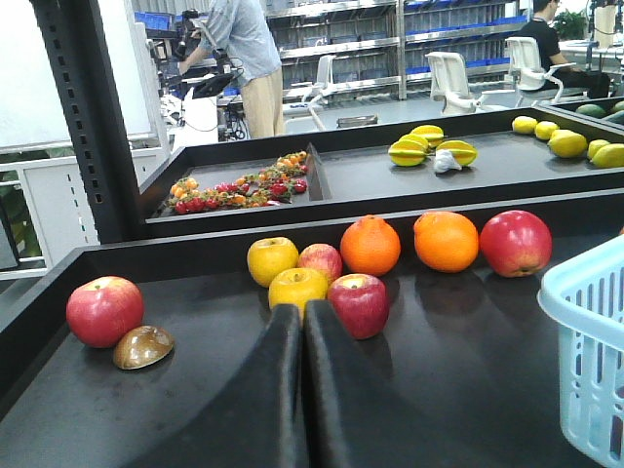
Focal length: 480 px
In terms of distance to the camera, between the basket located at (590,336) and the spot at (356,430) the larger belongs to the basket located at (590,336).
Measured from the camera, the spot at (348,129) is 1.572m away.
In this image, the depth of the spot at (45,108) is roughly 1.610m.
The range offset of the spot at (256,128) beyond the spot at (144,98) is 1.948m.
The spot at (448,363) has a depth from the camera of 0.552m.
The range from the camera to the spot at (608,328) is 0.339m.
